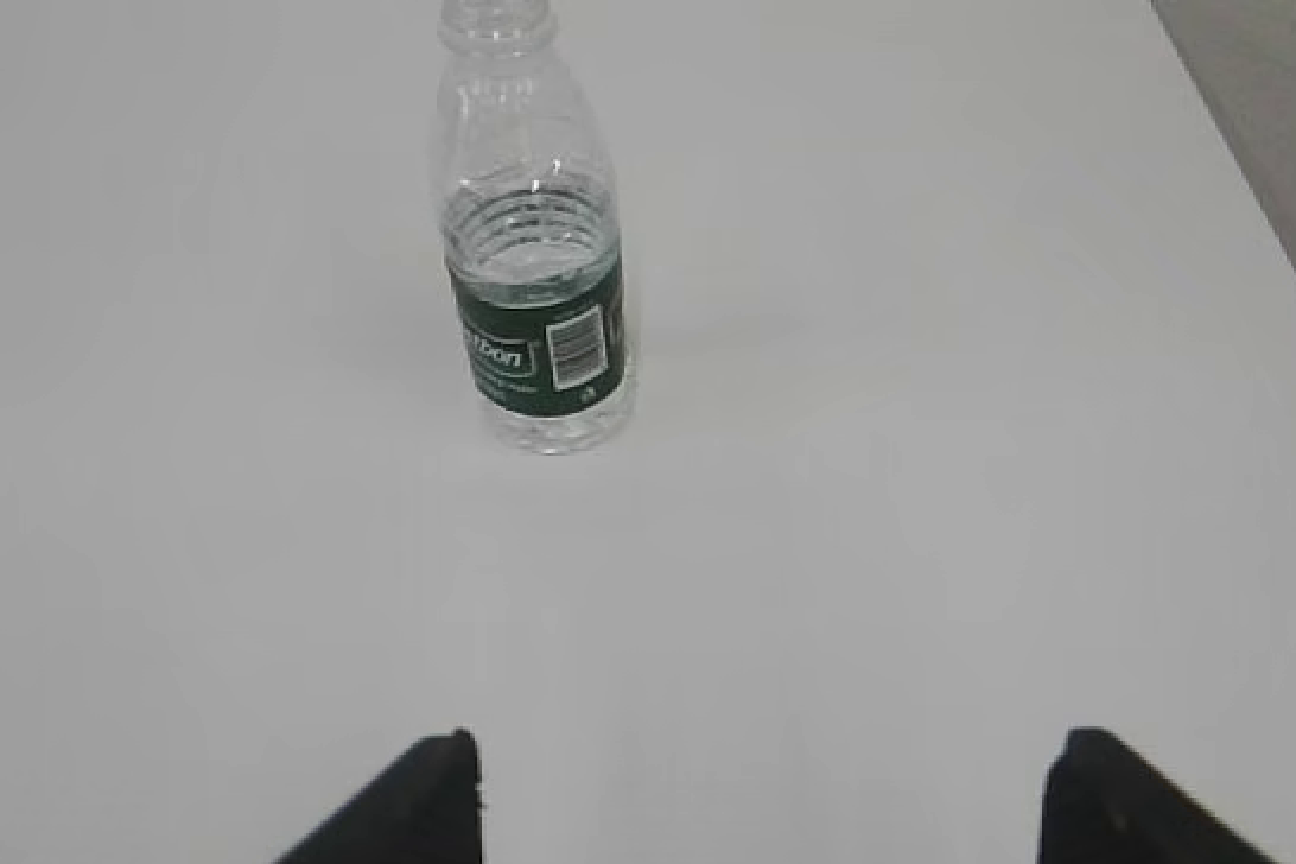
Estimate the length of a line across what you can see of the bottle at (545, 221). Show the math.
Physical size ≈ 5.9 cm
Edge pixels: (441, 233), (618, 214)
Size in the image = sqrt((618 - 441)^2 + (233 - 214)^2) = 178 px
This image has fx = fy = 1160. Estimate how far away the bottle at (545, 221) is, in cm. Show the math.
Depth = focal length * physical size / size in the image = 1160 * 5.9 / 178 = 38.4 cm
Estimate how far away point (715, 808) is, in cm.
37.0
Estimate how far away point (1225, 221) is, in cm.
55.2
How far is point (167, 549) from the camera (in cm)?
41.7
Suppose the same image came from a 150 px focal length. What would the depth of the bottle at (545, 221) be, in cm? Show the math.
Depth = focal length * physical size / size in the image = 150 * 5.9 / 178 = 5.0 cm
